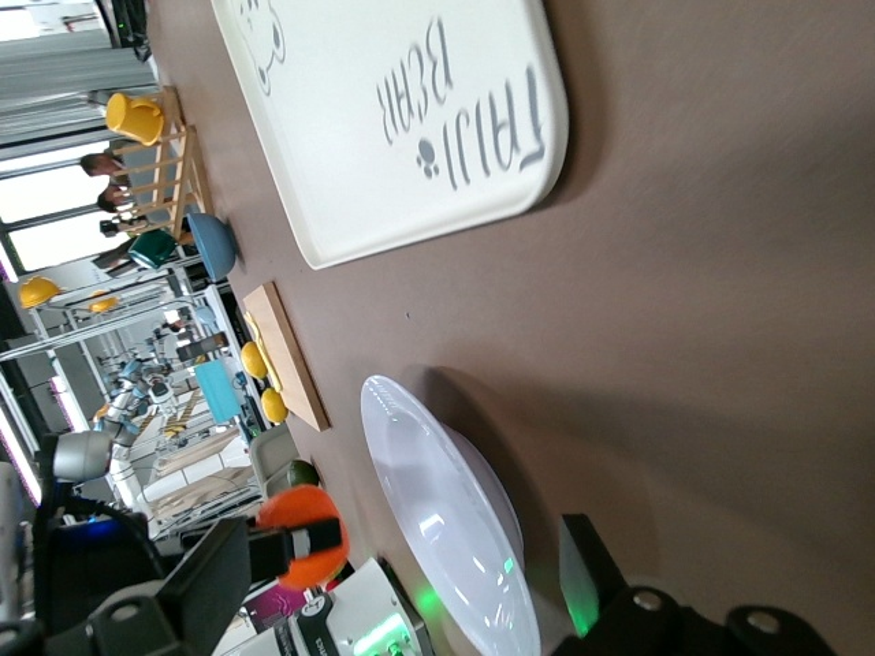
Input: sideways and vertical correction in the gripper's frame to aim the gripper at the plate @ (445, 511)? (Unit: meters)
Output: Move 0.016 m right and 0.115 m down.
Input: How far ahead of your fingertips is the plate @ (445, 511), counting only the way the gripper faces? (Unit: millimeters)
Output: 247 mm forward.
